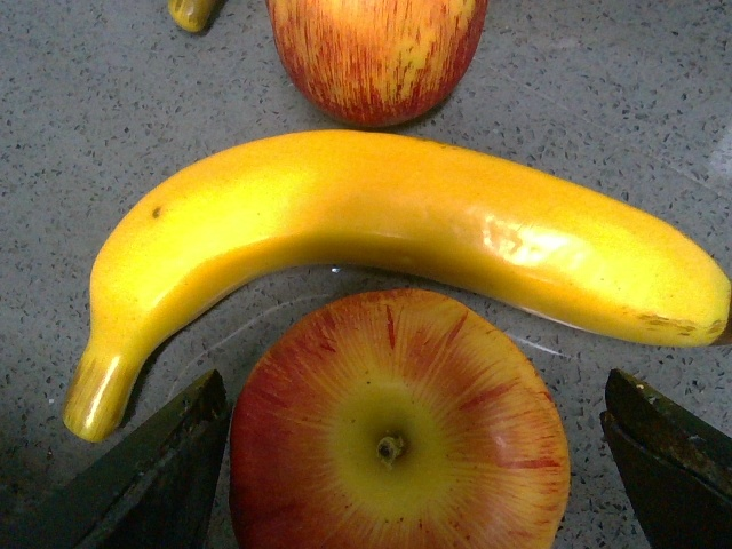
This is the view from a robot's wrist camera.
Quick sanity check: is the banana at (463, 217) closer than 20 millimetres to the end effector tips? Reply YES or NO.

NO

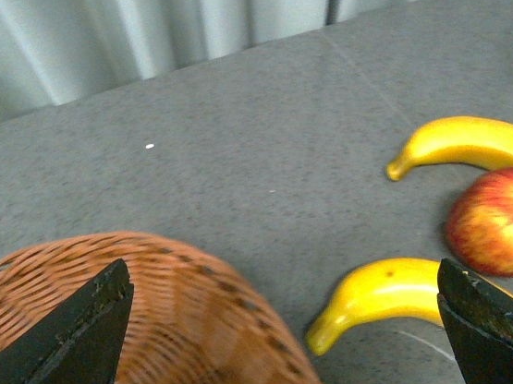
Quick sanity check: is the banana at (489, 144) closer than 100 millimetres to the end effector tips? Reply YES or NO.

NO

